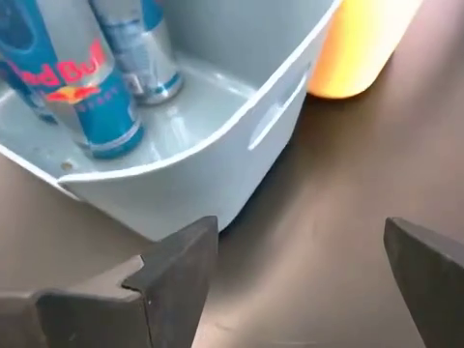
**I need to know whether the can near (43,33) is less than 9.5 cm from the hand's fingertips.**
No

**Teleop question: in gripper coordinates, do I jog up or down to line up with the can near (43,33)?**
Up

